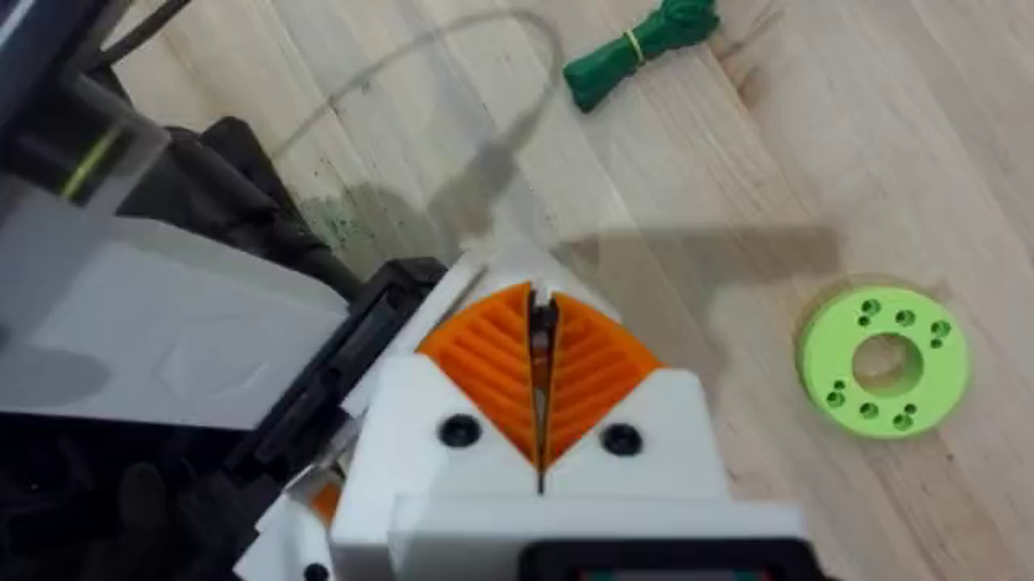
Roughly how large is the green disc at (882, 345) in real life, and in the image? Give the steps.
Physical span ≈ 8.8 cm
Endpoints: (882, 286), (882, 438)
Span in the image = 438 − 286 = 152 px
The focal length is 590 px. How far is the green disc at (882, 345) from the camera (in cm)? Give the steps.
Distance from the camera = focal length × physical span ÷ span in the image = 590 × 8.8 ÷ 152 = 34.2 cm
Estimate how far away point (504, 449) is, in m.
0.130
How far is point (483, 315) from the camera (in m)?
0.178
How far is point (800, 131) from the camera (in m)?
0.356
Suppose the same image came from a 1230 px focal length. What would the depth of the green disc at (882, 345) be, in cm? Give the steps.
Distance from the camera = focal length × physical span ÷ span in the image = 1230 × 8.8 ÷ 152 = 71.2 cm
